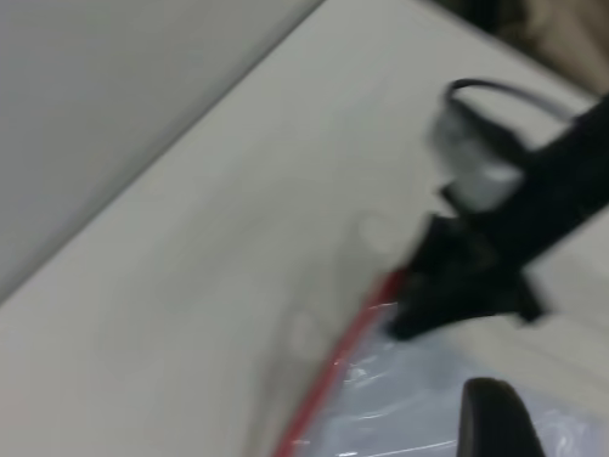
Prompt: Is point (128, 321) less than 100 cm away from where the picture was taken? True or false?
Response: true

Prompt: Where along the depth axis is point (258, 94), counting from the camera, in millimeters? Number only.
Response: 689

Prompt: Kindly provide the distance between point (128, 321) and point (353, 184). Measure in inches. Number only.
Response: 9.2

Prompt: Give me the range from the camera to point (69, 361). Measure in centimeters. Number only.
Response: 49.6

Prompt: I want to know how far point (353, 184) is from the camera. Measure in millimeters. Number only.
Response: 650

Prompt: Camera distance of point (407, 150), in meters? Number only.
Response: 0.692

